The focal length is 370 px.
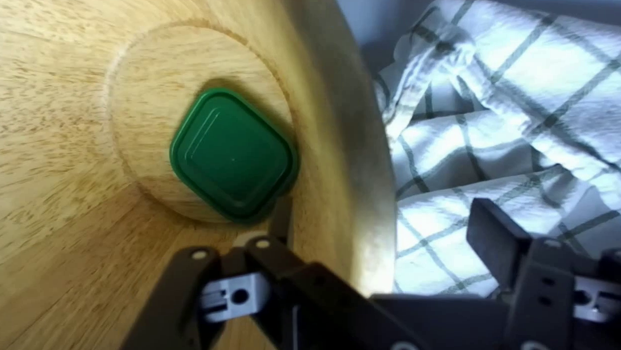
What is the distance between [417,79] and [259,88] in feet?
0.389

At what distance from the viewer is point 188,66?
0.270m

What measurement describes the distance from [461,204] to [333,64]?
0.484ft

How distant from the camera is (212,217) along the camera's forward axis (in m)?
0.308

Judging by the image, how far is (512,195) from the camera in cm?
20.8

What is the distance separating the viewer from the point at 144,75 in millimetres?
282

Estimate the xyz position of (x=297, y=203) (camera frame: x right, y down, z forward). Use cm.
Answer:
(-0.9, 2.0, 25.5)

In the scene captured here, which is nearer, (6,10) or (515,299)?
(515,299)

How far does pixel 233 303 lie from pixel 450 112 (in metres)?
0.181

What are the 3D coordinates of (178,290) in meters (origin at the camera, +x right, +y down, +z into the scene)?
(-0.034, 0.030, 0.095)

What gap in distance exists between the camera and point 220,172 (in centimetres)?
28.9

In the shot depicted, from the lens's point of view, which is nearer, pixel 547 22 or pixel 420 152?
pixel 547 22

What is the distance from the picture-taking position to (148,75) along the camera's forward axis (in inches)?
11.06

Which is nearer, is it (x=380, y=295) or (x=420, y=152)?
(x=380, y=295)

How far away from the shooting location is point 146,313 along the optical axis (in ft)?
0.288

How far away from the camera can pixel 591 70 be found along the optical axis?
0.616 feet

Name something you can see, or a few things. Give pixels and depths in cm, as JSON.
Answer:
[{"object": "checked cloth", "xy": [490, 184], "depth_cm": 21.5}]

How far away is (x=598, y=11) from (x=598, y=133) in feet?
0.215
